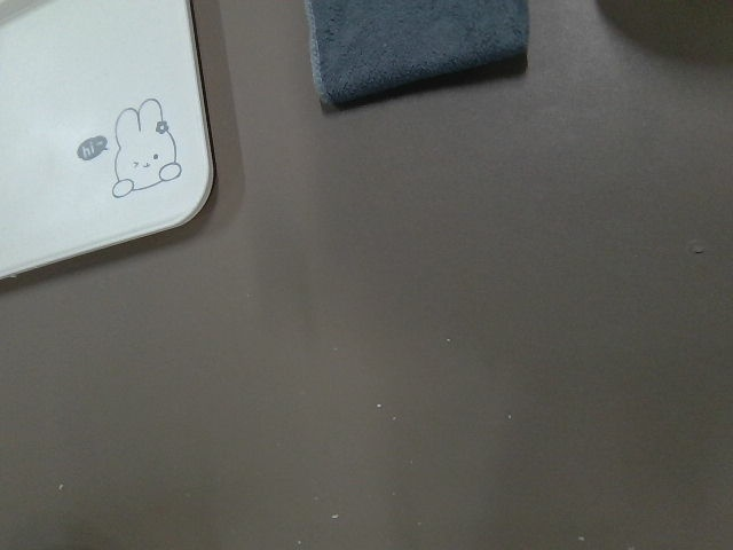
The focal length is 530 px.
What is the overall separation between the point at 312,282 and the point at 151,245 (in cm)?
12.6

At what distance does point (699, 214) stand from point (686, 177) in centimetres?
2.0

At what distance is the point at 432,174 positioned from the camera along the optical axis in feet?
0.999

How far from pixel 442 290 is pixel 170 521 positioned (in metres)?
0.235

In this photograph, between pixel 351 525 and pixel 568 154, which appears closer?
pixel 568 154

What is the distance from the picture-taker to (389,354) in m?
0.305

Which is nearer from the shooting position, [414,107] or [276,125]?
[414,107]

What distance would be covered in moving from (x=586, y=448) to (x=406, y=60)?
0.231 m

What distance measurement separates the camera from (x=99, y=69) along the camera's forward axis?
1.291 feet

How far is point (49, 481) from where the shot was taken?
1.257 ft

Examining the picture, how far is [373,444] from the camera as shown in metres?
0.304

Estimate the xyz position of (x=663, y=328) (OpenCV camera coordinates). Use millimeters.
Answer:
(145, 27, 260)

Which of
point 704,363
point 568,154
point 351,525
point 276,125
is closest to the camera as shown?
point 704,363

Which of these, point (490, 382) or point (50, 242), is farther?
point (50, 242)

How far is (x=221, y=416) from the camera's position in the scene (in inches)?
13.37

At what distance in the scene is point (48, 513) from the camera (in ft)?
1.251

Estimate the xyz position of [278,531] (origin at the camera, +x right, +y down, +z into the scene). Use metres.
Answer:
(-0.054, 0.156, 0.320)

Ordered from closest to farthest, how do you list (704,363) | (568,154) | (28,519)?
(704,363)
(568,154)
(28,519)

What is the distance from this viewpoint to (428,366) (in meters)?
0.297

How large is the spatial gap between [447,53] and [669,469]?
24.2cm

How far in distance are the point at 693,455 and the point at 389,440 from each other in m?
0.151

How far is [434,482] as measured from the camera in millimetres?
291

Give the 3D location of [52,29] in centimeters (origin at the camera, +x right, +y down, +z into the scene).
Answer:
(-24.8, -19.2, 41.3)
